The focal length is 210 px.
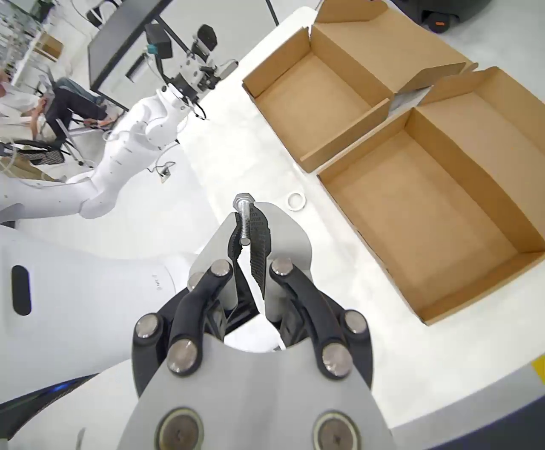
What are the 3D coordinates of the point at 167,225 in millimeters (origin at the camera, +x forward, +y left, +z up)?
(1545, 713, -54)

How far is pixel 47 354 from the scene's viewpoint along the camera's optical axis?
0.778 ft

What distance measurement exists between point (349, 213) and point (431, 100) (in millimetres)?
266

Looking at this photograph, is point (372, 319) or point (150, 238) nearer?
point (372, 319)

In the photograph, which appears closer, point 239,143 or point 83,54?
point 239,143

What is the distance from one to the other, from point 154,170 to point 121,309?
158.0 centimetres

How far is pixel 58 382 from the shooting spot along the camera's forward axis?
0.249m

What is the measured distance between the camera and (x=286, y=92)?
22.09 inches

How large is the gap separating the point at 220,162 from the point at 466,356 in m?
0.696

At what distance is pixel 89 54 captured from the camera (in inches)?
30.24

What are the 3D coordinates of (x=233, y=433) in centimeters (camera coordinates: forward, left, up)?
(4.3, 0.6, -4.9)

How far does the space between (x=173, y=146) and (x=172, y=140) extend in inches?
50.44

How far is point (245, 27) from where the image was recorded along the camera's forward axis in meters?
0.769

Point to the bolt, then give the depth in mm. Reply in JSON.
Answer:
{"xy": [243, 217], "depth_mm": 128}

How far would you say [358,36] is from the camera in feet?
1.583

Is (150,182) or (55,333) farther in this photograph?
(150,182)

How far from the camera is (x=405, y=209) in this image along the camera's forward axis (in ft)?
1.278

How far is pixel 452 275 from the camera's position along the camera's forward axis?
13.27 inches
